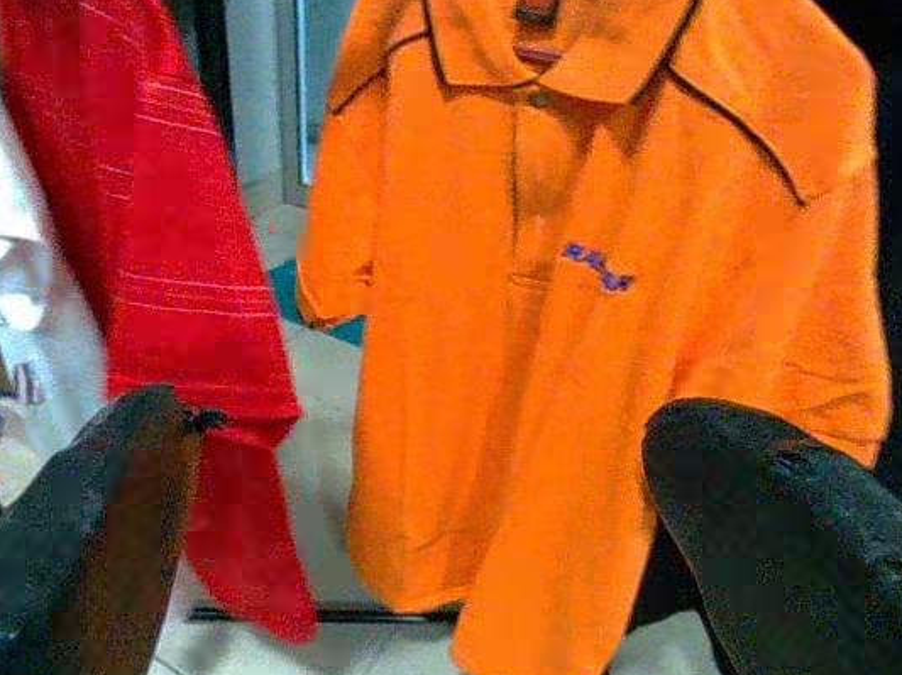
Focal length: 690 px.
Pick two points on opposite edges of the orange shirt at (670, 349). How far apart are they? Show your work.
Actual span ≈ 38.3 cm
Endpoints: (366, 349), (884, 349)
Span in pixels = 884 − 366 = 518 px
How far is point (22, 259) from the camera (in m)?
0.479
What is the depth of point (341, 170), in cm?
58.7
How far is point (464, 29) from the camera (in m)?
0.457
